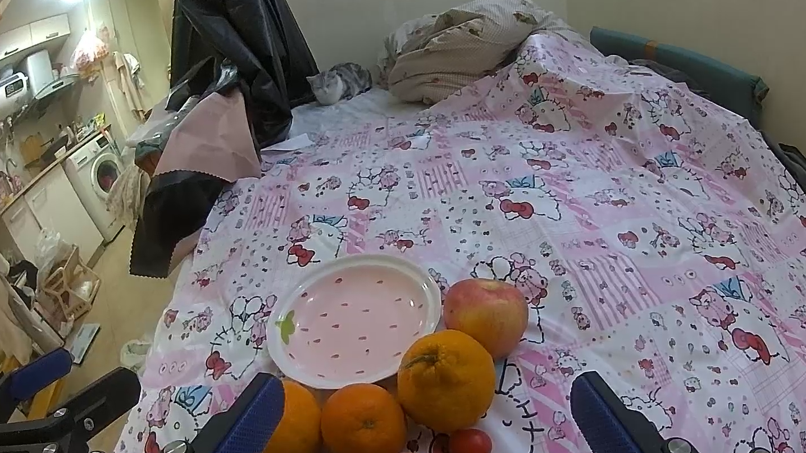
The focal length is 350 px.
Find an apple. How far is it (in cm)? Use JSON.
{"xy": [490, 310], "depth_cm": 30.0}
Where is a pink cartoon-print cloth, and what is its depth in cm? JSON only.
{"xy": [671, 261], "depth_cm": 36.1}
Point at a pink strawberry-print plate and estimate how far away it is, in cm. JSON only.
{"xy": [344, 328], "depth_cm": 38.9}
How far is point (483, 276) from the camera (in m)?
0.42
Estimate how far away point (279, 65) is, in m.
0.76
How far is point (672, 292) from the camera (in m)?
0.33
